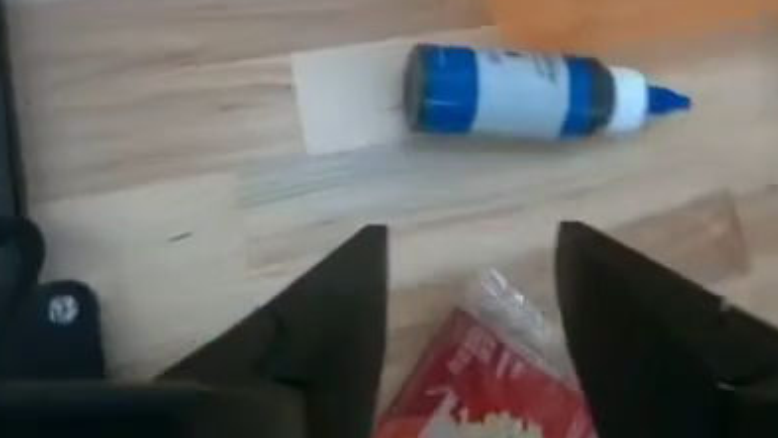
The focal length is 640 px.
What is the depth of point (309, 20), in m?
0.27
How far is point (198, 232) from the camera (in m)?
0.25
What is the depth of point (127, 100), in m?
0.25
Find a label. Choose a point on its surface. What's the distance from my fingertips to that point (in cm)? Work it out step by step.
Where the fingertips would meet: pixel (481, 247), depth ~ 11.0 cm
Label: pixel (525, 82), depth ~ 24.5 cm
Ahead = object depth - fingertip depth = 24.5 - 11.0 = 13.5 cm
Right of the fingertips ~ 2.9 cm
Down from the fingertips ~ -3.9 cm
Straight-line distance = sqrt(ahead**2 + right**2 + down**2) = sqrt(13.5**2 + 2.9**2 + (-3.9)**2) = 14.3 cm
